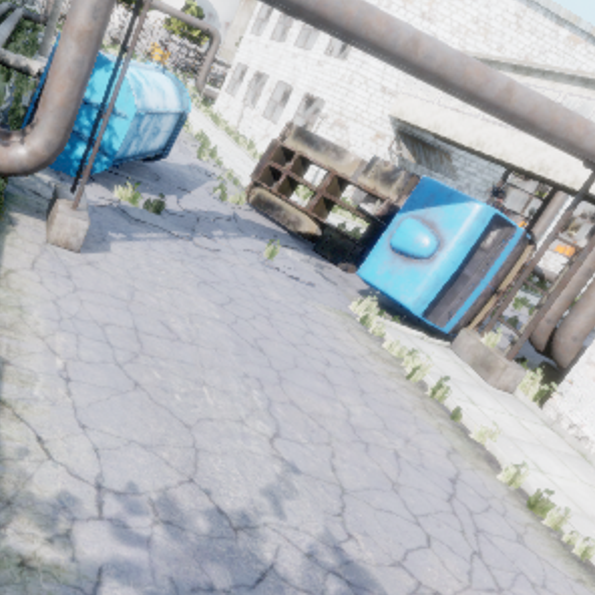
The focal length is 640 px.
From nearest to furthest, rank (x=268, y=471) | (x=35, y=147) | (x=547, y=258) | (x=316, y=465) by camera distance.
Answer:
(x=268, y=471)
(x=316, y=465)
(x=35, y=147)
(x=547, y=258)

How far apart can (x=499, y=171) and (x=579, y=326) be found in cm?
2138

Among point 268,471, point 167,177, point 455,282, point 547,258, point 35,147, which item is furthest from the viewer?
point 547,258

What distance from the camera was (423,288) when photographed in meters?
15.6

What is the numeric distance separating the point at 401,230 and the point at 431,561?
9457mm

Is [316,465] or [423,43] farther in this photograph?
[423,43]

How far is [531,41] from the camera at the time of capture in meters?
32.8

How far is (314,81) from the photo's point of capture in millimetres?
33509

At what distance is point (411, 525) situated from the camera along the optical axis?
312 inches

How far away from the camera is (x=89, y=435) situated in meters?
6.25

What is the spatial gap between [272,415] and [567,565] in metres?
4.22

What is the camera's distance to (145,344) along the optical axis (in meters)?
8.74

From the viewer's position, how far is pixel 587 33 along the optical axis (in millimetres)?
33394

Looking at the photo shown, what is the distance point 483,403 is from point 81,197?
8.87 meters

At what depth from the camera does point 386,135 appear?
32.4 meters

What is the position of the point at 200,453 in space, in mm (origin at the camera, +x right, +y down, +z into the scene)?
(-1100, 1741, 6998)

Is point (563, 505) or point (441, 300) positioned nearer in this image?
point (563, 505)

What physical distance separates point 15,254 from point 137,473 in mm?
4882

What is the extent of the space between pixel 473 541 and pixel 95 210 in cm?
947

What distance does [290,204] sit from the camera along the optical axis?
2035 cm

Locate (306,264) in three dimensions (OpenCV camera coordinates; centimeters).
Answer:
(11, -85, 1774)

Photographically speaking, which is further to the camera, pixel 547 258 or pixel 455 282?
pixel 547 258

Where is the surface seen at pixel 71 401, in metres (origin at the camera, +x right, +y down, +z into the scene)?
(-2.47, 1.13, 6.62)
